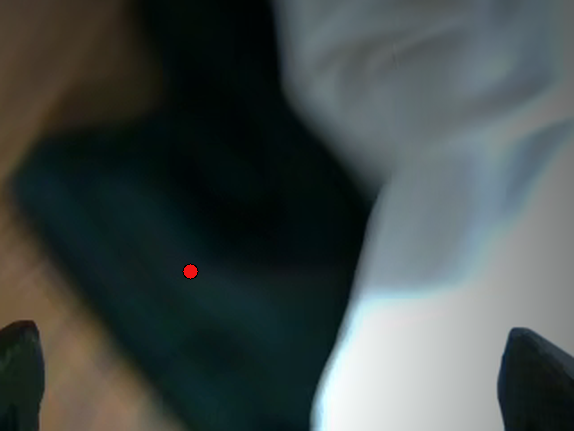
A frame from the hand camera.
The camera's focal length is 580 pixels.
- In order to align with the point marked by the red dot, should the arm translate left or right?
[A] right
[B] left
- [B]
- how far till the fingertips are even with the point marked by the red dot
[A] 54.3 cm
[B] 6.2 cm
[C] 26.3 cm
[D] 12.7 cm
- [B]
